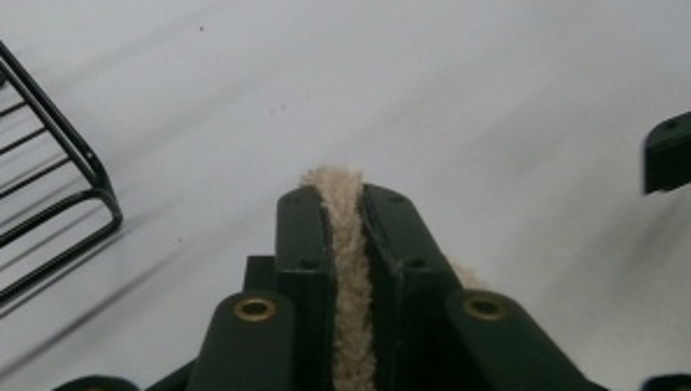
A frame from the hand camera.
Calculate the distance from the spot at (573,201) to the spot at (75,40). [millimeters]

263 millimeters

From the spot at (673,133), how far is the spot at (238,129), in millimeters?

169 millimeters

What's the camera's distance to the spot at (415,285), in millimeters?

73 millimeters

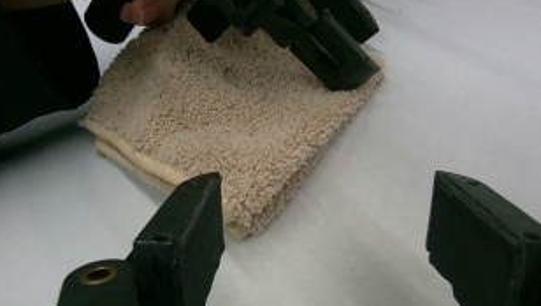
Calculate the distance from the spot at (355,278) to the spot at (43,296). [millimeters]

136 millimeters

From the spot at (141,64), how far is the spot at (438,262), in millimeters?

186 millimeters

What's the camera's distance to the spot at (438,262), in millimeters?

92 millimeters

